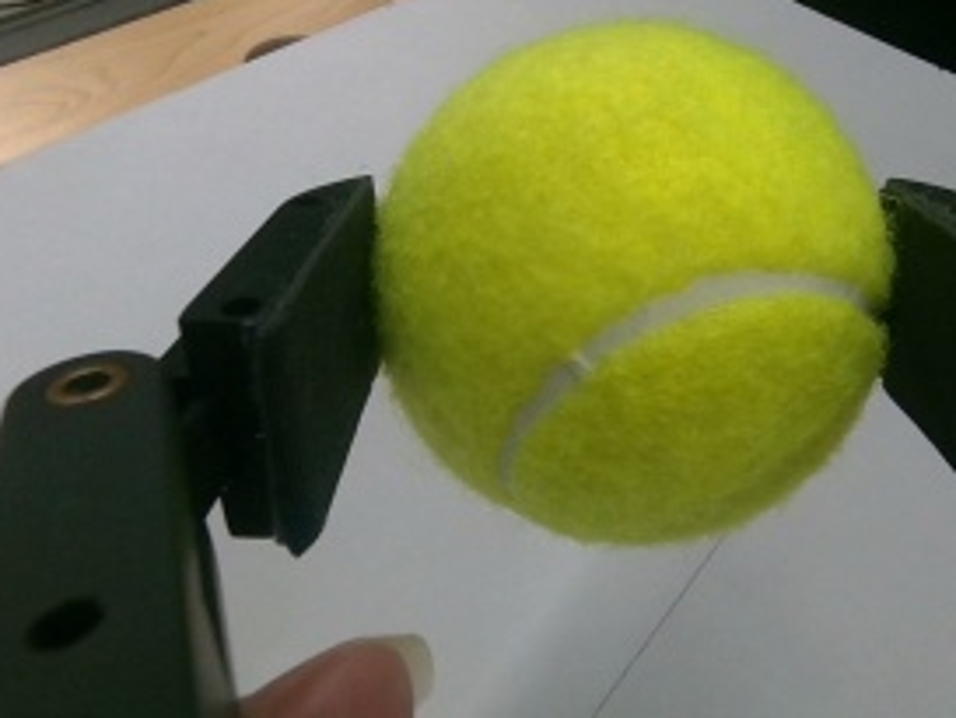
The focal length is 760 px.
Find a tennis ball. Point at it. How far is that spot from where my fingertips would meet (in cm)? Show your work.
Where the fingertips would meet: at (611, 264), depth ≈ 10.8 cm
Tennis ball: at (635, 253), depth ≈ 6.6 cm
Ahead = object depth - fingertip depth = 6.6 - 10.8 = -4.2 cm
Right of the fingertips ≈ 0.0 cm
Down from the fingertips ≈ 0.1 cm
Distance = √(ahead² + right² + down²) = √((-4.2)² + 0.0² + 0.1²) = 4.2 cm
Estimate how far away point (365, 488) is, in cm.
22.5
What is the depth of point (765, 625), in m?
0.213
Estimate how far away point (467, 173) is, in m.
0.072
